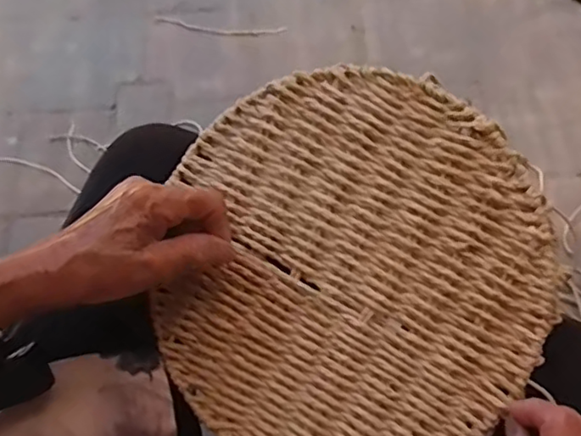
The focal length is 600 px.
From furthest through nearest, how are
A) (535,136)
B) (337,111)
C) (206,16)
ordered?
(206,16) > (535,136) > (337,111)

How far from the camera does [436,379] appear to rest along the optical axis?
1.257ft

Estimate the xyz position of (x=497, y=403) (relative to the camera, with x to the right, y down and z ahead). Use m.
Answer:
(0.135, 0.121, 0.371)

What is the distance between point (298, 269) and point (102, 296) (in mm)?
130

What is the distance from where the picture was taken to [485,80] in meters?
1.103

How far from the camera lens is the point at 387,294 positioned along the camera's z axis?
1.309 feet

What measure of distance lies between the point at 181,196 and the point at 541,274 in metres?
0.237

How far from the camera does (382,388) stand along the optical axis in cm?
39.5

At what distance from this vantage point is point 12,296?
1.176ft

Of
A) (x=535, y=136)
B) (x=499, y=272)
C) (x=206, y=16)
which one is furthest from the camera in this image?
(x=206, y=16)

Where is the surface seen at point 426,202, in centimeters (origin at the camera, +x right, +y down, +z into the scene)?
(9.2, -1.0, 39.9)

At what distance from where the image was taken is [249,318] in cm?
43.2

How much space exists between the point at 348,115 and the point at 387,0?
2.736 ft

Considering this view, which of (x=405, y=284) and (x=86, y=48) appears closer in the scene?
(x=405, y=284)

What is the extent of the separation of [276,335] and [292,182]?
0.109 meters

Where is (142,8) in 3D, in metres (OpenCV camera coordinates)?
(-0.280, -0.397, 1.218)

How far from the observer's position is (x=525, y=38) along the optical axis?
1.136m

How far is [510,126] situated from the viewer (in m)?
1.072

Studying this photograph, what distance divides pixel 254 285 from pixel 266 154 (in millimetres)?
94

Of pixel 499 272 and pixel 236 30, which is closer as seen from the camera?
pixel 499 272

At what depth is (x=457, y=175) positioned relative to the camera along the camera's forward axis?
396 mm

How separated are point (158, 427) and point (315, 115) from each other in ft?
0.805

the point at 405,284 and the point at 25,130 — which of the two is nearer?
the point at 405,284
